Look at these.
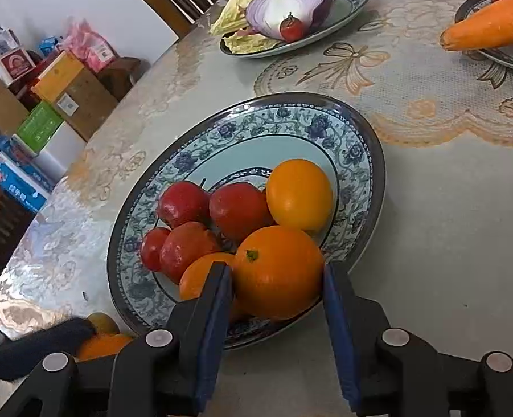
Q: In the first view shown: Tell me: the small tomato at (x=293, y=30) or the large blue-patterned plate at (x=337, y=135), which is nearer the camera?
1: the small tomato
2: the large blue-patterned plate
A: 2: the large blue-patterned plate
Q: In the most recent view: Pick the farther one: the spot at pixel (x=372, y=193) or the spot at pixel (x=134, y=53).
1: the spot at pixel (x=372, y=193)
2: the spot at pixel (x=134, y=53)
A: 2: the spot at pixel (x=134, y=53)
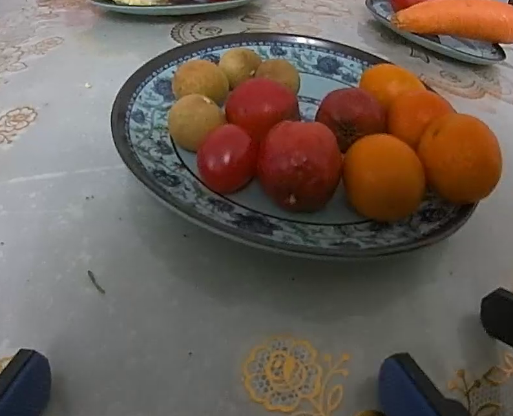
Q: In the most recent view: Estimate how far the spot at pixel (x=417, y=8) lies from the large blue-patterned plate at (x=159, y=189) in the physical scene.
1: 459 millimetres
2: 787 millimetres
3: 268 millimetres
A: 3: 268 millimetres
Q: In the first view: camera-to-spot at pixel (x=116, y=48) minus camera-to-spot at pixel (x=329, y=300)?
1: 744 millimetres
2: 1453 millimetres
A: 2: 1453 millimetres
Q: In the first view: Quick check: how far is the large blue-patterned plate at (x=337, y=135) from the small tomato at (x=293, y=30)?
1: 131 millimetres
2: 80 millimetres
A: 1: 131 millimetres
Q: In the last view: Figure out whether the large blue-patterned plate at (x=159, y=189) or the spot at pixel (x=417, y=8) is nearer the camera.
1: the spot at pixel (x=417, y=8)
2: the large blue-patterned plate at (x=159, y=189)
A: 2: the large blue-patterned plate at (x=159, y=189)
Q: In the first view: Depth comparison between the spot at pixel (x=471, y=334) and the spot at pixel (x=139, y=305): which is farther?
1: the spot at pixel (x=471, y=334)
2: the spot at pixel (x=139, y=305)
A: 2: the spot at pixel (x=139, y=305)
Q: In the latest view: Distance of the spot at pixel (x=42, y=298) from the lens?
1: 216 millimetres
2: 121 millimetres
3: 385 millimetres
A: 2: 121 millimetres
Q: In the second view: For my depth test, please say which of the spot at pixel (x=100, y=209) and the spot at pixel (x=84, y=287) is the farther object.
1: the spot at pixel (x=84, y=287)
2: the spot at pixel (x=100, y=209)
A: 2: the spot at pixel (x=100, y=209)
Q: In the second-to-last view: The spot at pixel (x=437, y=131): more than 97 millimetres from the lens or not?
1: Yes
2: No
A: 1: Yes
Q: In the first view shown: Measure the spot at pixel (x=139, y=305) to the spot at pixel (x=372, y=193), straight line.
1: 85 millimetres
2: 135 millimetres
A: 2: 135 millimetres
